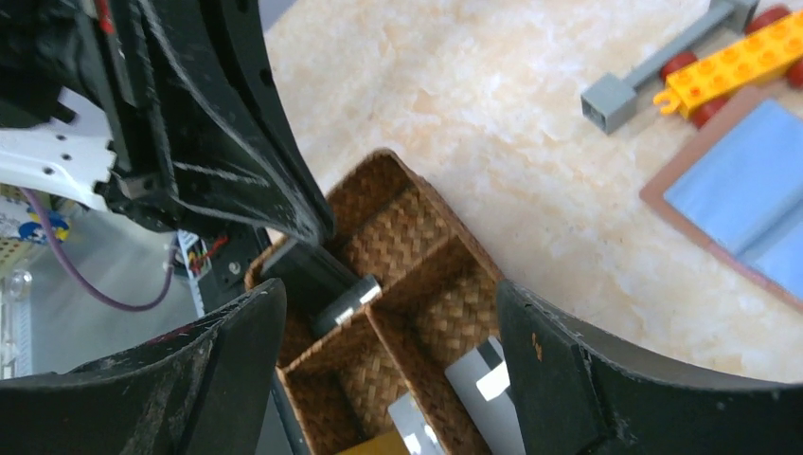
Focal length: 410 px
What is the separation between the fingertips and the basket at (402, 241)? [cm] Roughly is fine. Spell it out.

twenty-six centimetres

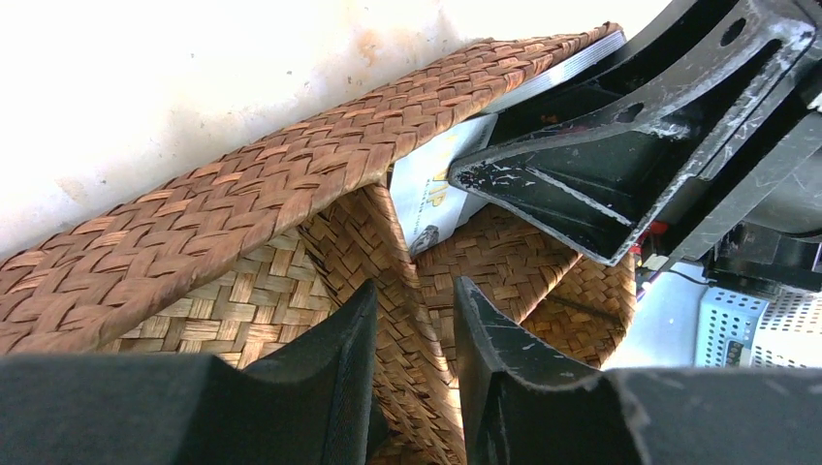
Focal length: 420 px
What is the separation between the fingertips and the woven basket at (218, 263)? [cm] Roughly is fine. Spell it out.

seven centimetres

